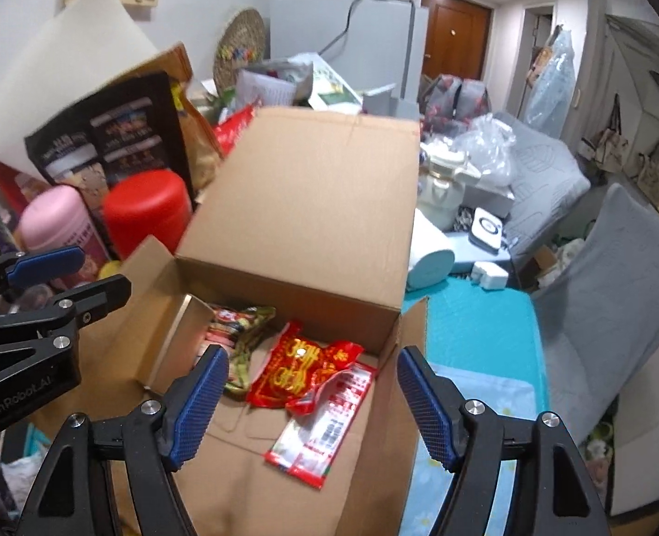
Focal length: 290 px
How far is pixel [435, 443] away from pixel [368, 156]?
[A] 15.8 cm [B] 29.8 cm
[B]
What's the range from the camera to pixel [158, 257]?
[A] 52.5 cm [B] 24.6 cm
[B]
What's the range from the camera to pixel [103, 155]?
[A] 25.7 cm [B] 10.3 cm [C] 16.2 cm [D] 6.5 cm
[A]
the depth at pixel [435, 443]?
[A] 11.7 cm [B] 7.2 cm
[B]
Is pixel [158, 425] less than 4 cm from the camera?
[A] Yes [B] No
[B]
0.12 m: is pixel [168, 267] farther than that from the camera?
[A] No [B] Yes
[B]
